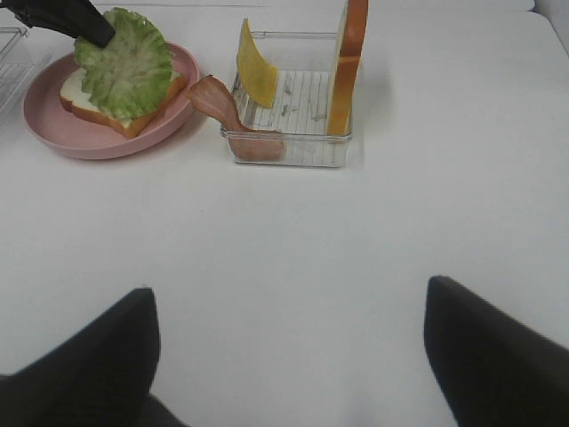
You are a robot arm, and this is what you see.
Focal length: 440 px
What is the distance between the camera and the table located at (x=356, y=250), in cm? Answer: 40.3 centimeters
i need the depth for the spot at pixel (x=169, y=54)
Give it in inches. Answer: 20.5 inches
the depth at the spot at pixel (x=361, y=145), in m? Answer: 0.490 meters
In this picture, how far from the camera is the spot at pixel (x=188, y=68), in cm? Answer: 55.8 centimeters
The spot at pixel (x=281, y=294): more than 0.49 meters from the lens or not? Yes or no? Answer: no
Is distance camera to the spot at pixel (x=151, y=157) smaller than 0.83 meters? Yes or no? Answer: yes
